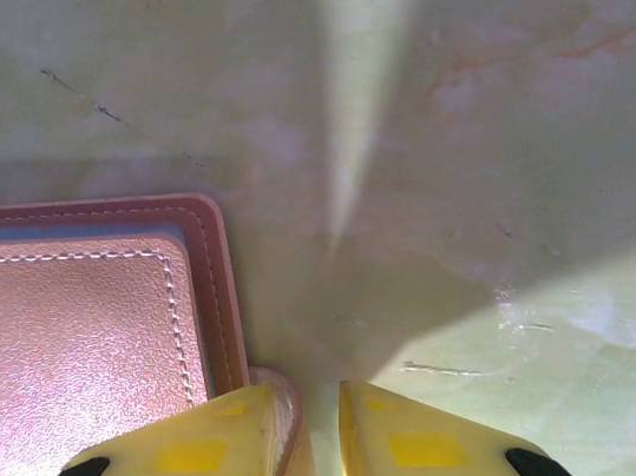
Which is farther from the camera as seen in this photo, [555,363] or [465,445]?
[555,363]

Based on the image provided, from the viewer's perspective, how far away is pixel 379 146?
0.083 meters

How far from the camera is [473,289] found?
0.091 m

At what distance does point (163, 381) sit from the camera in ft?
0.297

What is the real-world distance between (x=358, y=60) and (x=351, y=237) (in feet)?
0.107

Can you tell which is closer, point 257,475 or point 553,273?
point 257,475

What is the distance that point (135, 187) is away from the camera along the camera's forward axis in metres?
0.092

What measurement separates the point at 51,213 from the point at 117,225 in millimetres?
19

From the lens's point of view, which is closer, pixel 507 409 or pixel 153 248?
pixel 153 248

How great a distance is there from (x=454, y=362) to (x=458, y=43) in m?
0.062

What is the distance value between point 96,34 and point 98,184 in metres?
0.029

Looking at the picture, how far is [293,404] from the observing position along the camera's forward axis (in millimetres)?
103

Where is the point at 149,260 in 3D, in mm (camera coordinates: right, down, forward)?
(-29, 4, 79)

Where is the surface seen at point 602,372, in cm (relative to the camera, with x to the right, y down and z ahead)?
(5.7, 2.7, 9.4)

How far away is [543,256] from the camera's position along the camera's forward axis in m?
0.087

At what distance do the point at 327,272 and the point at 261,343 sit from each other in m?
0.023

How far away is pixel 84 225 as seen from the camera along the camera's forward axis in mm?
85

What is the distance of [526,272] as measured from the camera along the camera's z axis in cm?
8.9

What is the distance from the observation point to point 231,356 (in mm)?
94

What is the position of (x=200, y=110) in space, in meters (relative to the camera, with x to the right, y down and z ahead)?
(-0.022, -0.024, 0.085)

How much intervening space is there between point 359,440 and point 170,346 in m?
0.040
